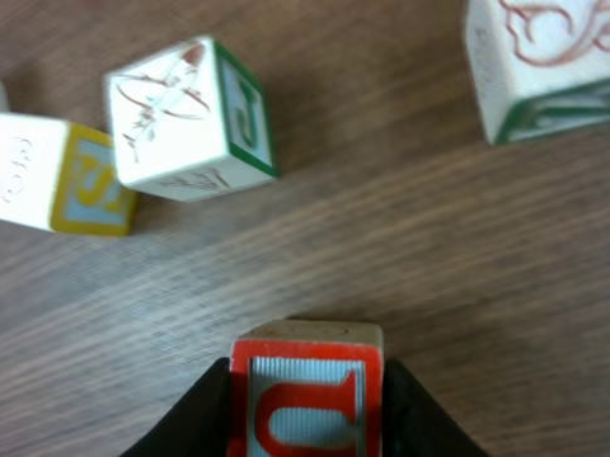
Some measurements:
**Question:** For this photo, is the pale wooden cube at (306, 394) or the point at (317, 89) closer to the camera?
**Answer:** The pale wooden cube at (306, 394).

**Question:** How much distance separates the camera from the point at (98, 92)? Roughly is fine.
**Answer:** Around 6 in.

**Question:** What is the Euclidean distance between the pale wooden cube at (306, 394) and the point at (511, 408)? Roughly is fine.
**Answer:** Around 2 in.

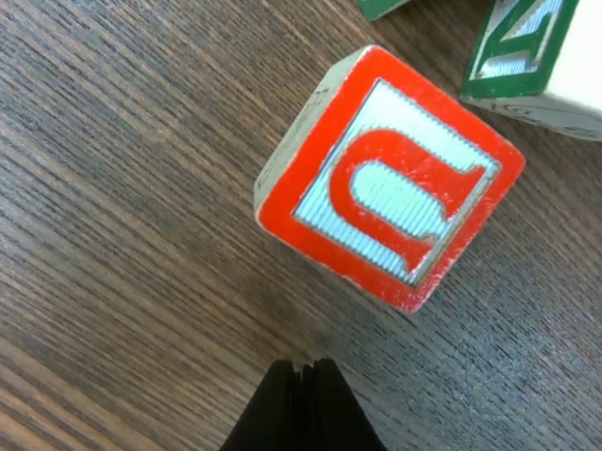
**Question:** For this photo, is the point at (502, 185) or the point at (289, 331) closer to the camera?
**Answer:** The point at (502, 185).

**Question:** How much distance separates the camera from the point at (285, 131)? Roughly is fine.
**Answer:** Around 4 in.

